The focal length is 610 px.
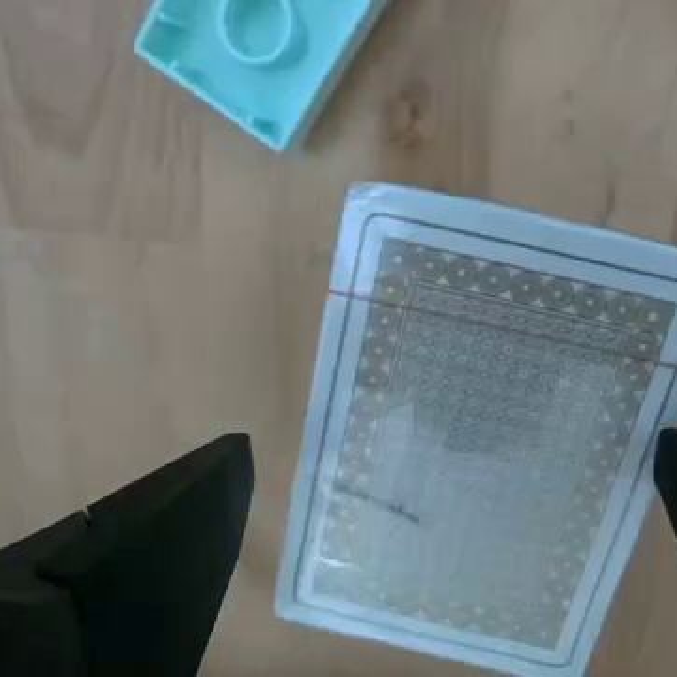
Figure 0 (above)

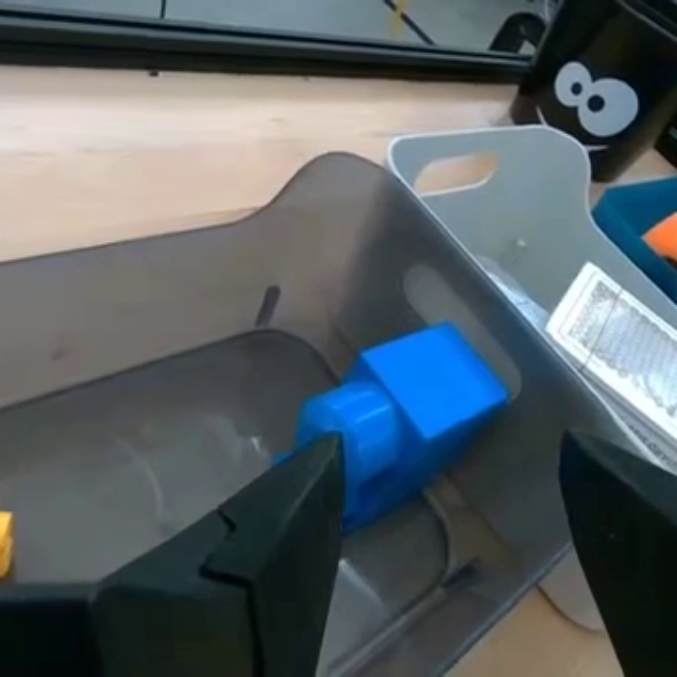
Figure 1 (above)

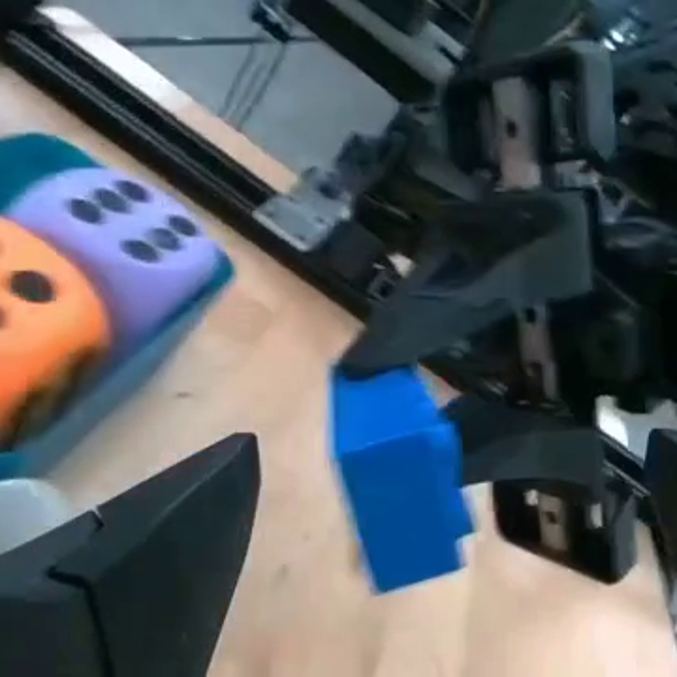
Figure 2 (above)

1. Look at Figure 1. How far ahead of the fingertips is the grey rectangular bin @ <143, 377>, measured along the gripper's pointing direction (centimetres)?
10.6 cm along the approach axis.
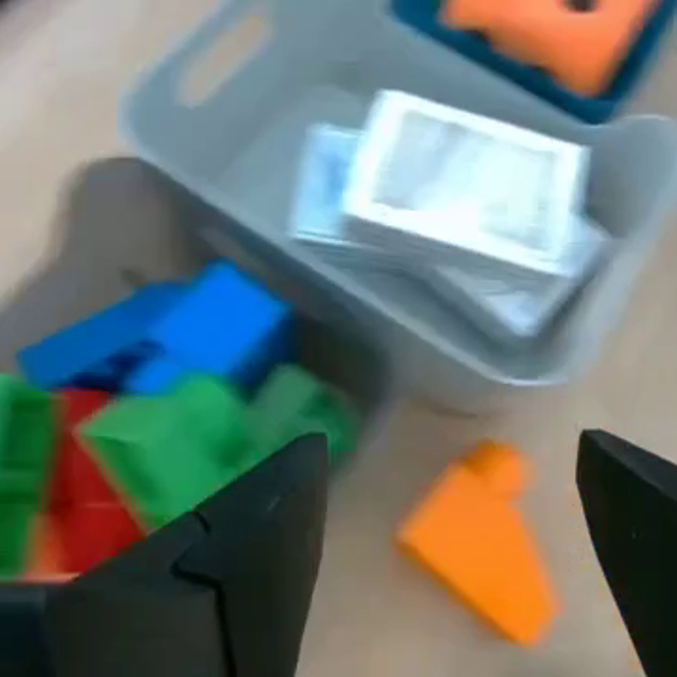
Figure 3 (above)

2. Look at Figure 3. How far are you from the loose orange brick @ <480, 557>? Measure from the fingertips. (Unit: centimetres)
It measures 13.5 cm.
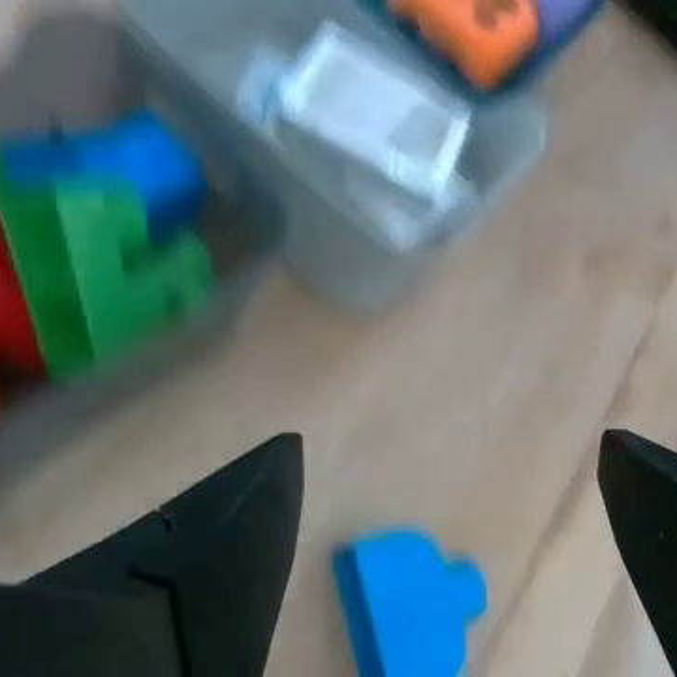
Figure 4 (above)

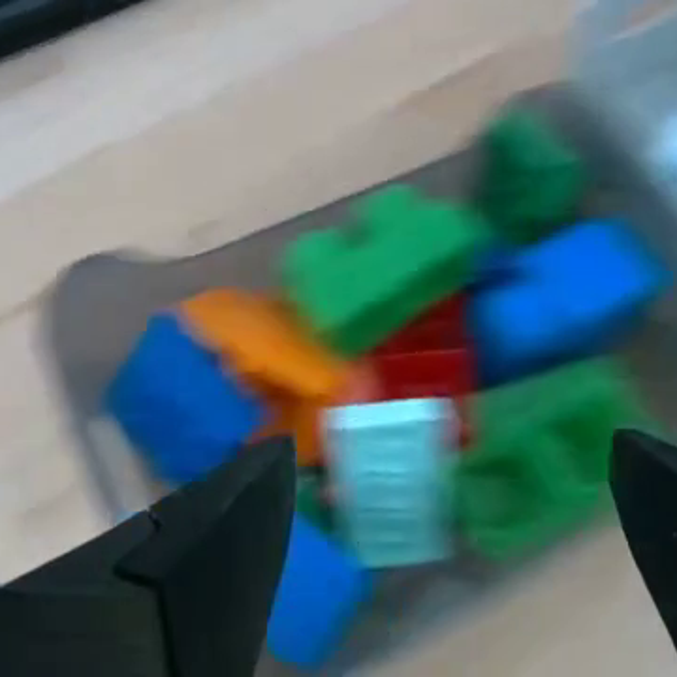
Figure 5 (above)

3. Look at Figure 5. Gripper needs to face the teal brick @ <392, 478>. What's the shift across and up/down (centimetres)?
Slide 1.1 cm left and 4.6 cm down.
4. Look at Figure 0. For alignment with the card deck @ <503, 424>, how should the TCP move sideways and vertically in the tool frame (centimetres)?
1.1 cm right and 0.2 cm up, roughly.
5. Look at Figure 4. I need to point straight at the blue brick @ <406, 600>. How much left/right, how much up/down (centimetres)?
About 0.5 cm left and 12.6 cm down.
